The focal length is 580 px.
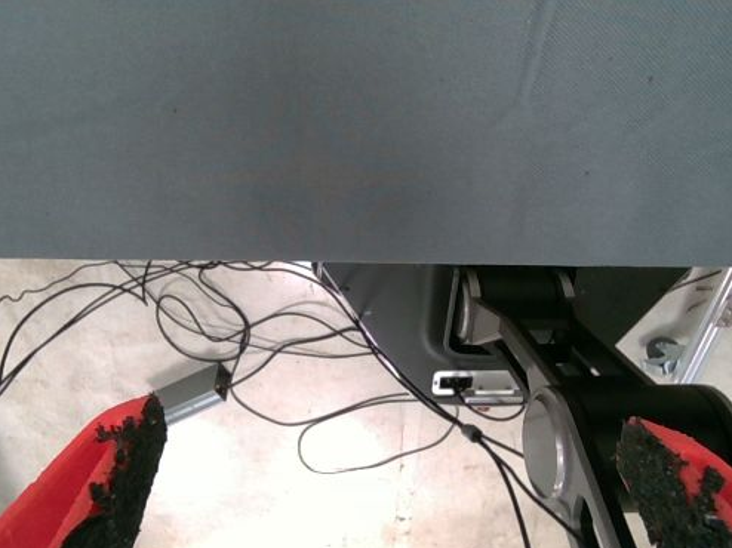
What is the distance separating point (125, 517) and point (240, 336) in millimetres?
1233

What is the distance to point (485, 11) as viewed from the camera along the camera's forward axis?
19.5 cm

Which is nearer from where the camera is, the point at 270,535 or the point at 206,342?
the point at 206,342

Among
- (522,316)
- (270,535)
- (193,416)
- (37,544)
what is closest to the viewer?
(37,544)

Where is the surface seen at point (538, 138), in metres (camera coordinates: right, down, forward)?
(0.065, -0.051, 0.220)

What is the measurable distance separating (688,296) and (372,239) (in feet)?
4.19

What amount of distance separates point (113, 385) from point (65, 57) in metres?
1.29

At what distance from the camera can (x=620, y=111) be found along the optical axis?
8.53 inches

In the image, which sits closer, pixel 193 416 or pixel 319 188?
pixel 319 188

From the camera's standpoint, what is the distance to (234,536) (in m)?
1.72

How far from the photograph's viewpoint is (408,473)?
5.179 feet

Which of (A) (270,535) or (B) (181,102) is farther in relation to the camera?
(A) (270,535)

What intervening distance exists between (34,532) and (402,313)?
879 millimetres

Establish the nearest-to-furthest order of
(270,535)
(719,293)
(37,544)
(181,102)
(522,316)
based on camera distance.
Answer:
(37,544) < (181,102) < (522,316) < (719,293) < (270,535)

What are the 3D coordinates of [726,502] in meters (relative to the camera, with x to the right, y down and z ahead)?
(0.048, 0.030, 0.077)

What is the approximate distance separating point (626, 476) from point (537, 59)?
15.2 centimetres

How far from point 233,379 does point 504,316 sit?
2.551 feet

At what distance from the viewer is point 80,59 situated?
0.19 meters

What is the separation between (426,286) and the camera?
912 mm

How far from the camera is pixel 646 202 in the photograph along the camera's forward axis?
238mm

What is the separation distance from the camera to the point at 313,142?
21.6 centimetres

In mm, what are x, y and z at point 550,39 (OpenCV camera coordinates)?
(63, -80, 201)

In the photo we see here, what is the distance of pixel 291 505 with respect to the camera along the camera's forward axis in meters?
1.64
